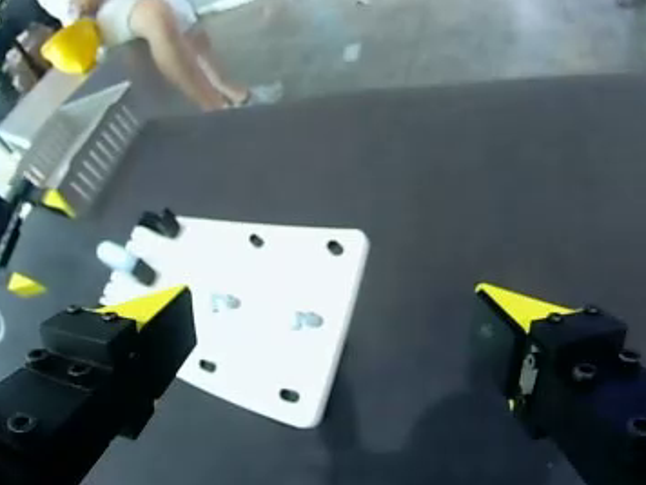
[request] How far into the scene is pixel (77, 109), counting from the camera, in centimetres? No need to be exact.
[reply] About 67 cm from the camera.
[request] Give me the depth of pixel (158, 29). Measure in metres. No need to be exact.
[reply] It's 0.98 m away.
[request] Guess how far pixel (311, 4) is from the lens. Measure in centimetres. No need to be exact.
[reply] The camera is 231 cm from pixel (311, 4).
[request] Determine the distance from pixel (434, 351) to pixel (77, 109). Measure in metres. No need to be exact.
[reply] It comes to 0.81 m.
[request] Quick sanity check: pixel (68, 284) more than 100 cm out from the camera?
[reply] no
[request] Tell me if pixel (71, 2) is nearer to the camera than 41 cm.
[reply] no
